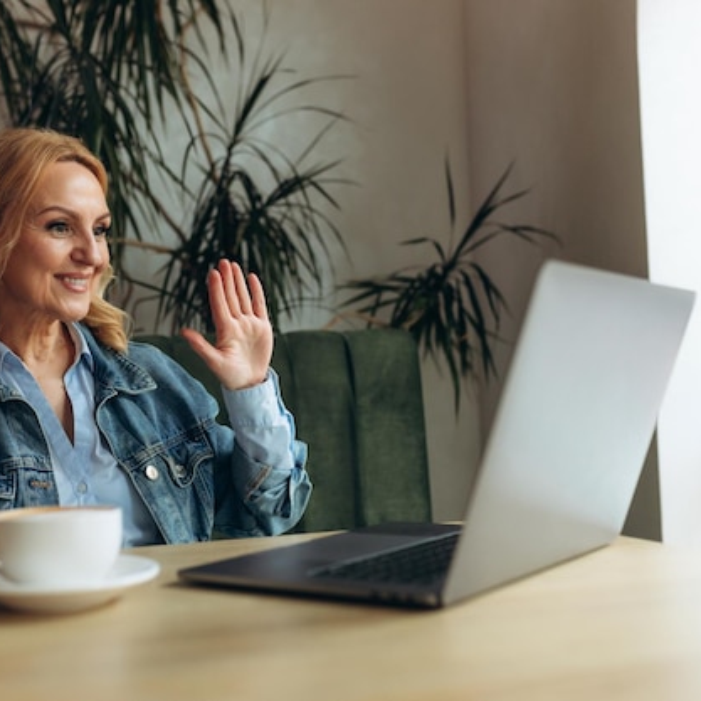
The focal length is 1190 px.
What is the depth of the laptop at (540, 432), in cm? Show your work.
Edges: (182, 577), (695, 297)
Real size ≈ 44.4 cm
Size in pixels = √((695 − 182)² + (577 − 297)²) = 584 px
Depth = focal length × real size ÷ size in pixels = 1190 × 44.4 ÷ 584 = 90.5 cm
